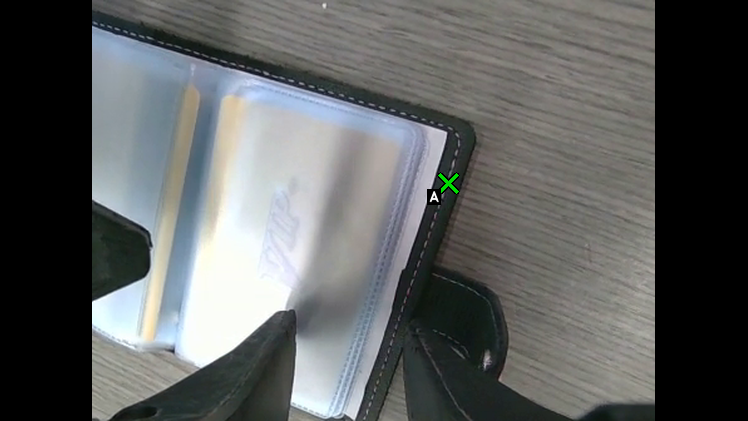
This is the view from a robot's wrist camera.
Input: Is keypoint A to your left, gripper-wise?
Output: no
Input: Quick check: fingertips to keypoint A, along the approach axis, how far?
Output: around 21 millimeters
